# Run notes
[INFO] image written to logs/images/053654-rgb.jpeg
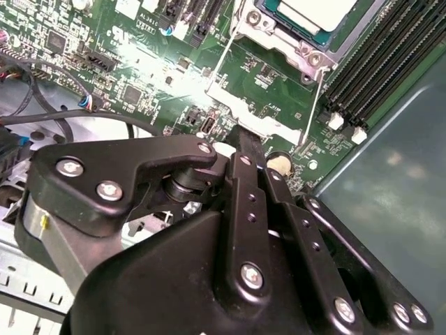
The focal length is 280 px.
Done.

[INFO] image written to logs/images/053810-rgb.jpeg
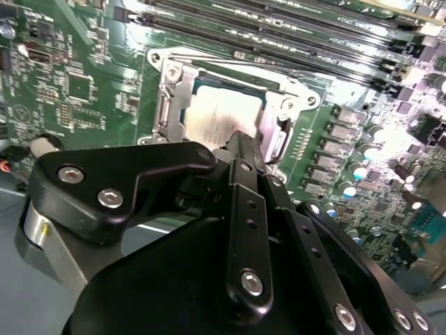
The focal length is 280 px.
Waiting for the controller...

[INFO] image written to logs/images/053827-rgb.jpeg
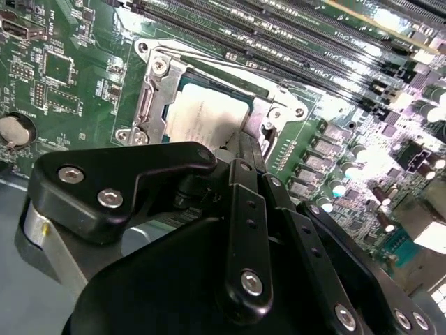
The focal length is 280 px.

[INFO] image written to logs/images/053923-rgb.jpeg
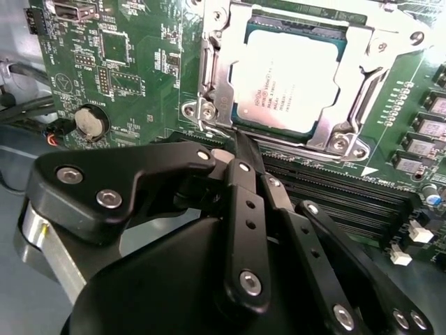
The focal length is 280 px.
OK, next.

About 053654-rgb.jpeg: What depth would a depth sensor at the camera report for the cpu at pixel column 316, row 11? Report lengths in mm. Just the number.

159

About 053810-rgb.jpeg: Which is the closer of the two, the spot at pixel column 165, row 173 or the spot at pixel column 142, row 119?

spot at pixel column 165, row 173

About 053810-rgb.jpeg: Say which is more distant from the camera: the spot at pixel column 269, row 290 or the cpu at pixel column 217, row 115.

cpu at pixel column 217, row 115

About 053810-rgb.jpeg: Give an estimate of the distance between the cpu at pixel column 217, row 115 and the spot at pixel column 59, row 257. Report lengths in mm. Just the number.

115

